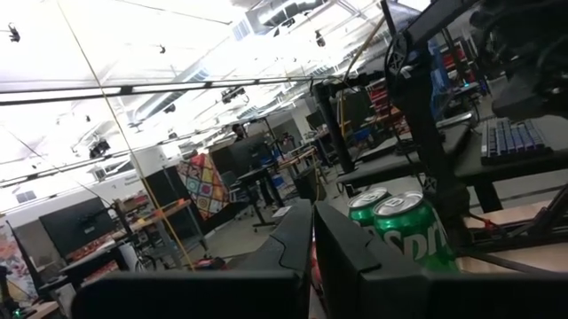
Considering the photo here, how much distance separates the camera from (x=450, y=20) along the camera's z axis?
41.4 centimetres

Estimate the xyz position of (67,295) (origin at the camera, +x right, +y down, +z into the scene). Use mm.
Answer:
(-2113, 1285, 2737)

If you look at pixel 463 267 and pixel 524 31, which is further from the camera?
pixel 463 267

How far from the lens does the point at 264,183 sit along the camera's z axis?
182.71 inches

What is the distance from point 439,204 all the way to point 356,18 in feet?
16.69

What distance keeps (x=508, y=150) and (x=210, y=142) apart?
487.8cm

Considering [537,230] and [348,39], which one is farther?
[348,39]

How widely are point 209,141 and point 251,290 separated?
539.2 centimetres

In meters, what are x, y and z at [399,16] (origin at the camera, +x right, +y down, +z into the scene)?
(0.339, -0.438, 0.856)

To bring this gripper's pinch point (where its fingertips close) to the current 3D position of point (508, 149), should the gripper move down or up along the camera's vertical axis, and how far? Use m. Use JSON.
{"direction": "up", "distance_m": 0.055}

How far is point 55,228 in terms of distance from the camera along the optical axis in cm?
256.4

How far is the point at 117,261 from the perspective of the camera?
9.928 feet

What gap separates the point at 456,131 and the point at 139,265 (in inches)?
126.48

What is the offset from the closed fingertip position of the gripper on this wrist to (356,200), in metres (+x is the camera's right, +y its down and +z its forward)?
(0.081, 0.031, 0.265)

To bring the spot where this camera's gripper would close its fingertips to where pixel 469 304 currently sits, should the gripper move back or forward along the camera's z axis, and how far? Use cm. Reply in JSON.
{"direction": "back", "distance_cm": 7.4}

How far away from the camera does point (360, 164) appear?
124.3 cm

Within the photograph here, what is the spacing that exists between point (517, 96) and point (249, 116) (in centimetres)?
507.0

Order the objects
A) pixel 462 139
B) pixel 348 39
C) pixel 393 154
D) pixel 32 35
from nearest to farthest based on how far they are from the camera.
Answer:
1. pixel 462 139
2. pixel 393 154
3. pixel 32 35
4. pixel 348 39

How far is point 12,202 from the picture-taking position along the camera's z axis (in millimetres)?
3755

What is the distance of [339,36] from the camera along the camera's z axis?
4.95 meters

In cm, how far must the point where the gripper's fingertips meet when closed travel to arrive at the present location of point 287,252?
4.6

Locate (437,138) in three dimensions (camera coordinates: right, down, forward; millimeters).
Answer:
(297, -47, 566)

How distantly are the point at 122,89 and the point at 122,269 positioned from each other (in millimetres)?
1904

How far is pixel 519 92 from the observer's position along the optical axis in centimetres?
32.0

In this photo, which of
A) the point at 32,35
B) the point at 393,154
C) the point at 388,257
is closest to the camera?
the point at 388,257

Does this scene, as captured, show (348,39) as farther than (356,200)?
Yes

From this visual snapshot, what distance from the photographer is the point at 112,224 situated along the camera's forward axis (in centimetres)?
306.4
